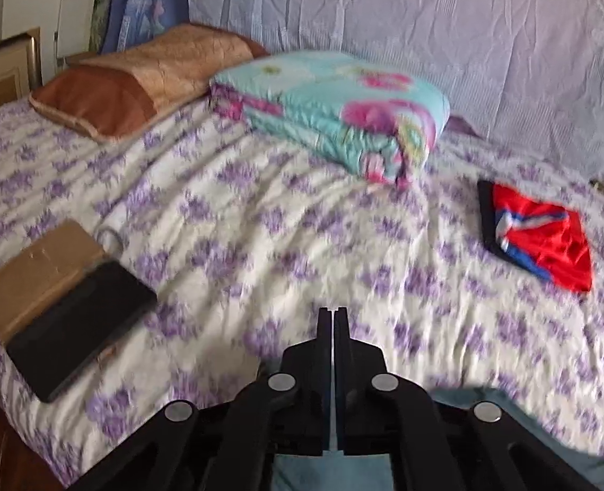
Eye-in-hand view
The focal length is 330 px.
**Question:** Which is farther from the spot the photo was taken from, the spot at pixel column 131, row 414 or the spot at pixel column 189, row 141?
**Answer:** The spot at pixel column 189, row 141.

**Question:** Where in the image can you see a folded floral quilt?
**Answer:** column 334, row 108

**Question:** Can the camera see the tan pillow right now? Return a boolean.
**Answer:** True

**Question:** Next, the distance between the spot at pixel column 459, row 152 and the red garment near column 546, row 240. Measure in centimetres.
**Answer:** 36.7 cm.

